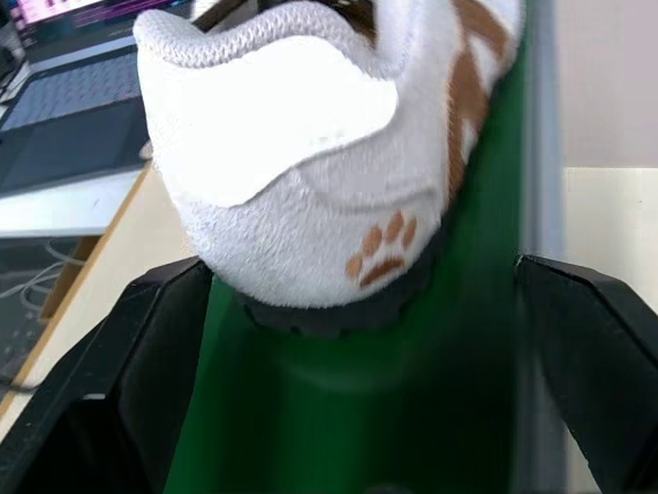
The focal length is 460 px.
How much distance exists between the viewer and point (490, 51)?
0.363ft

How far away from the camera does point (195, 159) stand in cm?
7.8

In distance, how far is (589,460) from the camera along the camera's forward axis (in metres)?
0.075

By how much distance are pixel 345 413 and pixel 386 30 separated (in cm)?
7.8

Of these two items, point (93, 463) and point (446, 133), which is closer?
point (93, 463)

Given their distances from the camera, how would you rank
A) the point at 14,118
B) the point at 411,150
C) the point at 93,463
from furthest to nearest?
the point at 14,118, the point at 411,150, the point at 93,463

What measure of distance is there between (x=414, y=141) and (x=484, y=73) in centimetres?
4.2

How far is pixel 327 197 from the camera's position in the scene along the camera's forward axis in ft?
0.264

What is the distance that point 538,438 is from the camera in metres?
0.087

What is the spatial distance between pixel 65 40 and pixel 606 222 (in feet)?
2.208

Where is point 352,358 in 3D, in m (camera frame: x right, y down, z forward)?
(0.005, 0.026, 0.104)

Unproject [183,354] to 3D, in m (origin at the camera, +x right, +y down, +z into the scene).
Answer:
(-0.027, 0.020, 0.084)

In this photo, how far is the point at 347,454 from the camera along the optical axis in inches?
3.71

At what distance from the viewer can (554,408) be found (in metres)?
0.089

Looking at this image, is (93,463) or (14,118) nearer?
(93,463)

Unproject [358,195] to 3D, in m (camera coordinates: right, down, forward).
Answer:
(0.005, -0.009, 0.082)

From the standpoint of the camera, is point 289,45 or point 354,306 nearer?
point 289,45

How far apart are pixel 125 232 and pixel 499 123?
22.0 cm

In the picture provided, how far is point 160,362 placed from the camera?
73mm

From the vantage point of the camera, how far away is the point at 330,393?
4.02 inches

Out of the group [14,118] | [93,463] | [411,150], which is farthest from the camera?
[14,118]

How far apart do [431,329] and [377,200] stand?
1.49 inches

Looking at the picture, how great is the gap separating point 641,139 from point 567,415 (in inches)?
6.73
